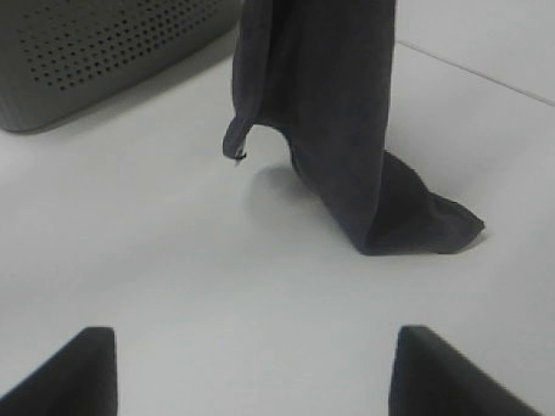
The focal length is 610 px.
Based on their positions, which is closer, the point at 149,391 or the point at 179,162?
the point at 149,391

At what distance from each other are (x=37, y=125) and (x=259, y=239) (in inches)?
8.06

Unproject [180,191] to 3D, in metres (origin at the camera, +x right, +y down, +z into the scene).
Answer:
(-0.067, -0.011, 0.416)

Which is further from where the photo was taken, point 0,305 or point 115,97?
point 115,97

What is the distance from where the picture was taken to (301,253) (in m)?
0.378

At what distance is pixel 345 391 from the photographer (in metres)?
0.317

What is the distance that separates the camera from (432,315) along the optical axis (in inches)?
13.59

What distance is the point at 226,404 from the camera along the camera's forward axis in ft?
1.029

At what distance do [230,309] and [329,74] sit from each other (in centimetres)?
14.3

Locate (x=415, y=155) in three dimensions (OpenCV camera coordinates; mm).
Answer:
(96, -37, 430)

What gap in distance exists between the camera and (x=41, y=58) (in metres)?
0.432

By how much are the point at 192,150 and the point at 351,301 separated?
0.551ft

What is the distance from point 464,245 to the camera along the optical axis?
0.371m

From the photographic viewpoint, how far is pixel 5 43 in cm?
40.8

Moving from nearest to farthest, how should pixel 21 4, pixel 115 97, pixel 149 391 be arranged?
pixel 149 391
pixel 21 4
pixel 115 97

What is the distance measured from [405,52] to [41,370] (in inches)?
18.27

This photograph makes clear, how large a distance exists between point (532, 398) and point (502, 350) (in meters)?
0.027

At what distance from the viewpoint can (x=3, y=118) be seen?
44.6cm

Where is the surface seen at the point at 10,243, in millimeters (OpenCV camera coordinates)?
(-173, 23, 390)

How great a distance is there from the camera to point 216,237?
0.388 meters

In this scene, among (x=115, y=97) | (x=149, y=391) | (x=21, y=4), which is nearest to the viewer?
(x=149, y=391)

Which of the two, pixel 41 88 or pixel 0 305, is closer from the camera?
pixel 0 305

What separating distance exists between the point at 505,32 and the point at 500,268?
25.4cm
